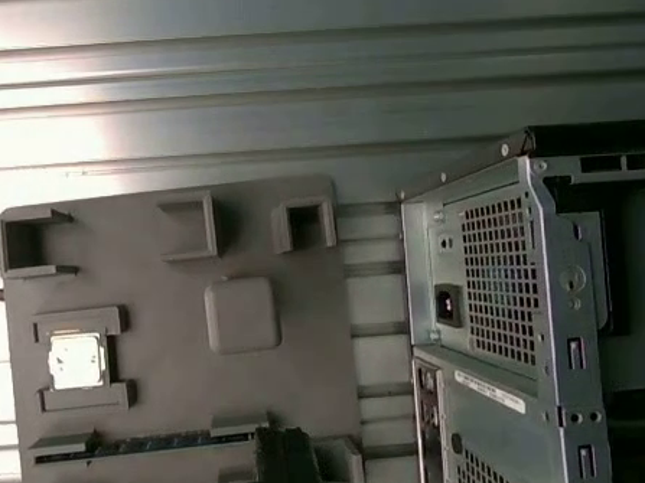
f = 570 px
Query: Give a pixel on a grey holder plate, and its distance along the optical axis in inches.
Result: column 308, row 361, 14 inches
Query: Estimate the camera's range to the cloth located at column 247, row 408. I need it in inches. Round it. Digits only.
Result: Not in the image
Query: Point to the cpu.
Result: column 77, row 358
